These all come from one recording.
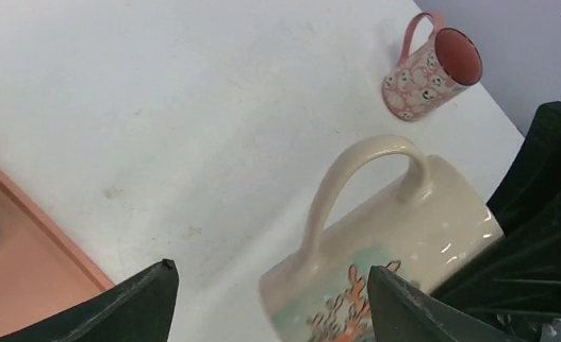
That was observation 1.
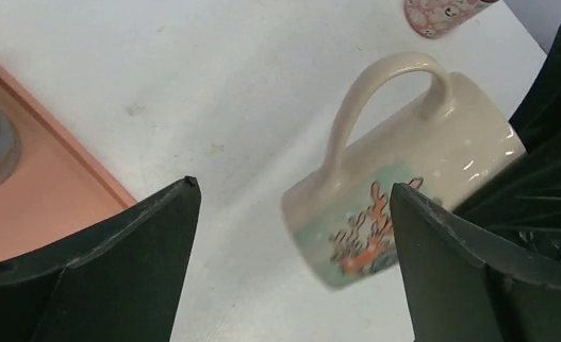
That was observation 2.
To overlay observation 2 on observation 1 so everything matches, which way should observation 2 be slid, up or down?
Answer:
Down
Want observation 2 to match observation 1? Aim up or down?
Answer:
Up
